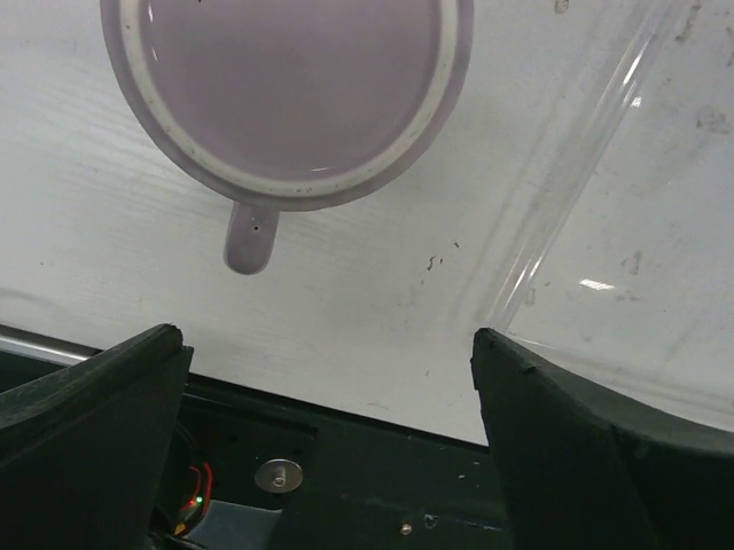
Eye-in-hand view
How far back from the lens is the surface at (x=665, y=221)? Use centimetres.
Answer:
About 27.4 centimetres.
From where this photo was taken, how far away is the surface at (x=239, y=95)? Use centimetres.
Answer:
About 13.9 centimetres.
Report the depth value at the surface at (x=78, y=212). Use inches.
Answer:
About 9.1 inches.
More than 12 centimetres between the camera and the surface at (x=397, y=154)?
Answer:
Yep.
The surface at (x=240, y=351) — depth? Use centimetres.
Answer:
About 27.5 centimetres.
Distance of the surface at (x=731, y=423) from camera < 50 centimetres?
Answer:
Yep.
